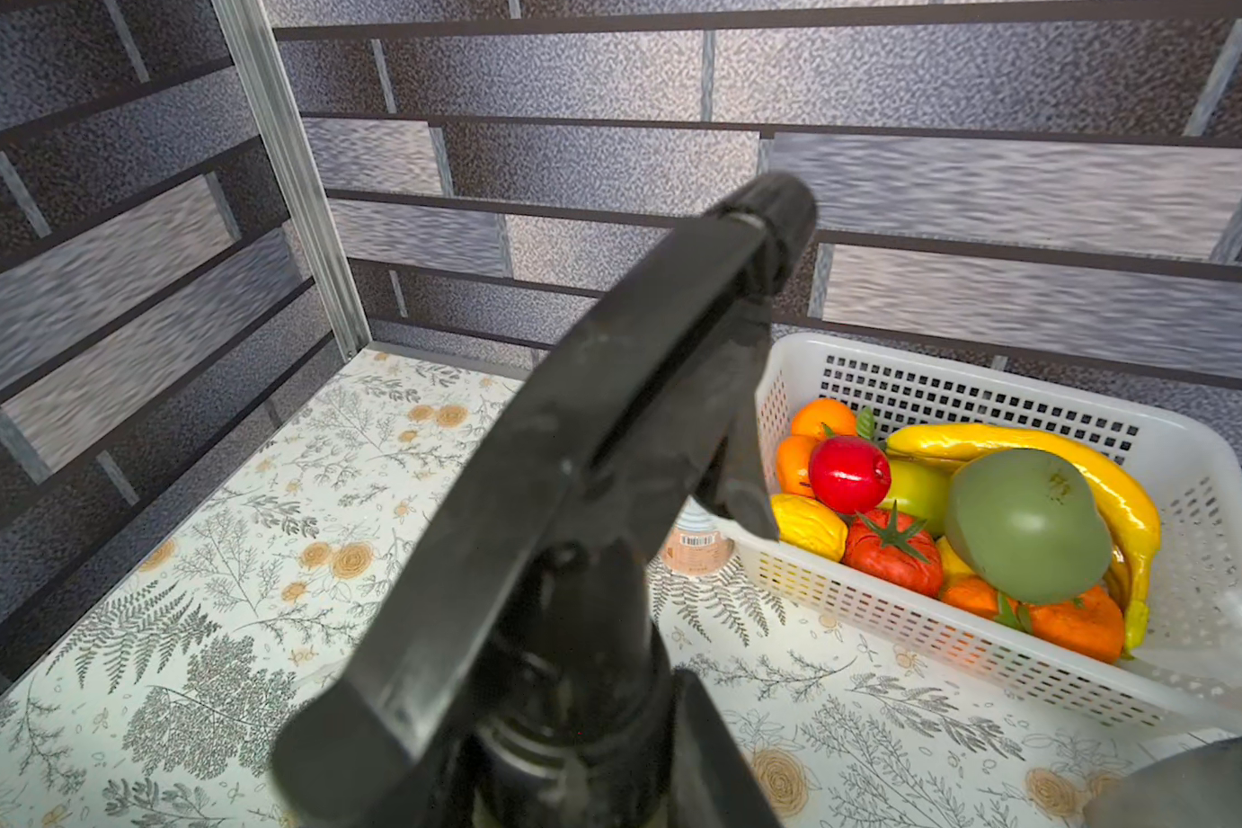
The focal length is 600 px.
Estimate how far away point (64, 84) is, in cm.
53.6
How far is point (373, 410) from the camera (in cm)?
76.6
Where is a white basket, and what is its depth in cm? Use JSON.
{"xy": [1164, 691], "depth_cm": 34.1}
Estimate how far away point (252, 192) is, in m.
0.733
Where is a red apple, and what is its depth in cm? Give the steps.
Position in the image: (847, 467)
Endpoints: (812, 486), (887, 461)
Size in pixels = sqrt((887 - 812)**2 + (486 - 461)**2) = 79 px
Physical size ~ 6.1 cm
Distance = focal length * physical size / size in pixels = 600 * 6.1 / 79 = 46.3 cm
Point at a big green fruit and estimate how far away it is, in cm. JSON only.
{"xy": [1026, 530], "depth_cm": 39.9}
